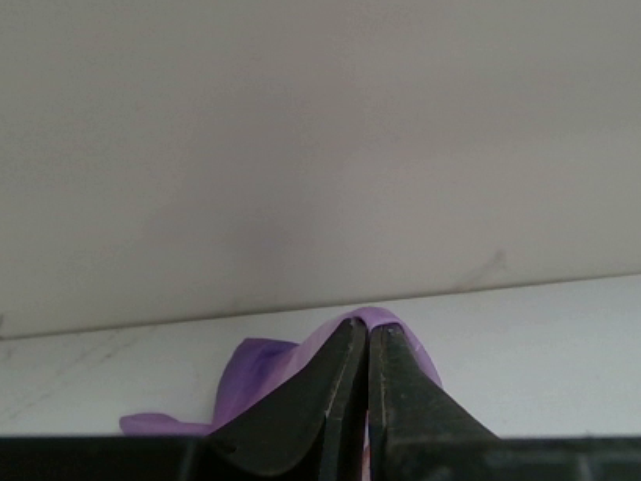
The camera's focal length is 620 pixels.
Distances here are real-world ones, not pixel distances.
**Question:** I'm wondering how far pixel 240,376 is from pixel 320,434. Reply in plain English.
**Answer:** Somewhere around 53.4 cm.

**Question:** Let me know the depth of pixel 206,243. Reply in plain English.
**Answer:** The depth is 55.2 cm.

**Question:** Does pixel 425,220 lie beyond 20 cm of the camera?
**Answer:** Yes.

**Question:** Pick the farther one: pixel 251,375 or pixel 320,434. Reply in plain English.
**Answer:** Pixel 251,375, by depth.

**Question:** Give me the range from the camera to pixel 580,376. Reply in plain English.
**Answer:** Its depth is about 56.6 cm.

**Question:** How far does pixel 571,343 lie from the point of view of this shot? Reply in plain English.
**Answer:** I'd estimate 58.8 cm.

